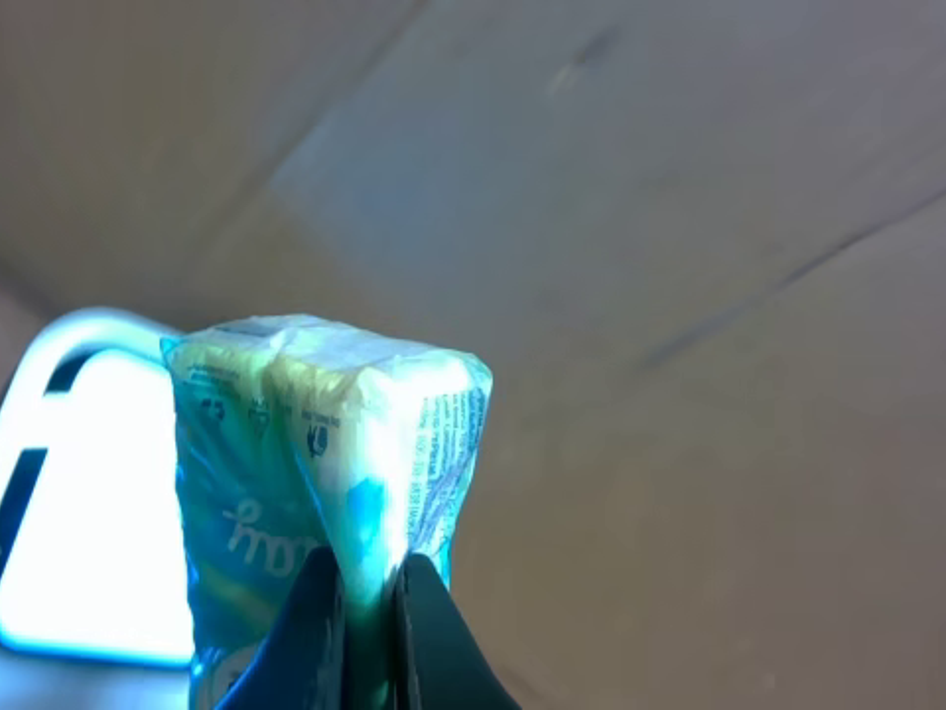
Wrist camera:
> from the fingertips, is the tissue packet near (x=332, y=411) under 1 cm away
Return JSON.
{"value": false}
